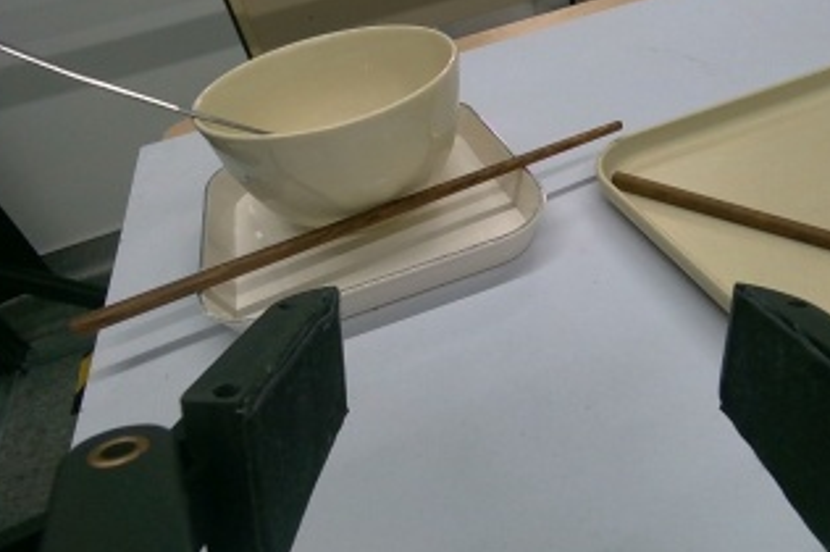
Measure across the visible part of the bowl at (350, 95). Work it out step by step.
True size: about 10.5 cm
Edge pixels: (223, 166), (459, 77)
Apparent size = sqrt((459 - 223)^2 + (166 - 77)^2) = 252 px
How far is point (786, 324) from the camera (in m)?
0.082
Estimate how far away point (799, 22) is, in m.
0.382
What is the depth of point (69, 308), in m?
1.327
